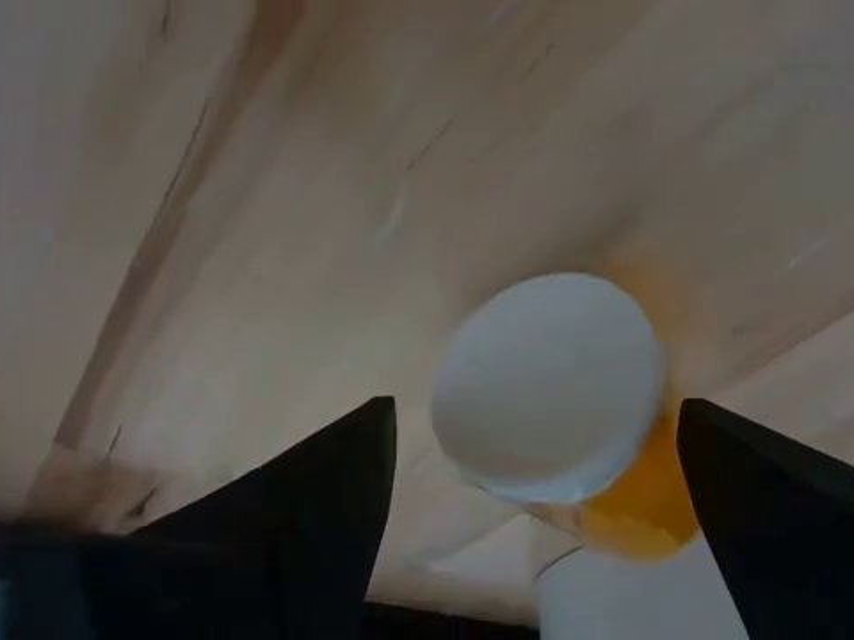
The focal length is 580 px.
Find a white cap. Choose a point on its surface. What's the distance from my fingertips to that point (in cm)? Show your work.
Where the fingertips would meet: at (546, 425), depth ~ 11.0 cm
White cap: at (550, 376), depth ~ 10.3 cm
Forward = object depth - fingertip depth = 10.3 - 11.0 = -0.7 cm
Right of the fingertips ~ 0.0 cm
Down from the fingertips ~ -1.0 cm
Distance = sqrt(forward**2 + right**2 + down**2) = sqrt((-0.7)**2 + 0.0**2 + (-1.0)**2) = 1.2 cm
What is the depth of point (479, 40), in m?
0.09
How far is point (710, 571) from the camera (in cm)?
21.3
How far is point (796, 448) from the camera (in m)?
0.08
